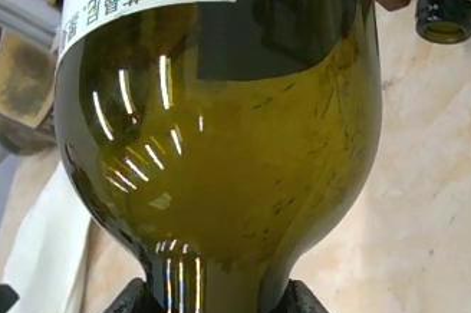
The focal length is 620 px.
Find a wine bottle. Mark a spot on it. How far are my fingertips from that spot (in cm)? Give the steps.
Where the fingertips would meet: pixel (222, 295), depth ≈ 14.9 cm
Wine bottle: pixel (218, 89), depth ≈ 11.3 cm
Forward = object depth − fingertip depth = 11.3 − 14.9 = -3.6 cm
Right of the fingertips ≈ 0.0 cm
Down from the fingertips ≈ -4.2 cm
Distance = √(forward² + right² + down²) = √((-3.6)² + 0.0² + (-4.2)²) = 5.5 cm
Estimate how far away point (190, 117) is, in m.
0.114
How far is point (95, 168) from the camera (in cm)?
12.2
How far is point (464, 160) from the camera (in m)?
0.292
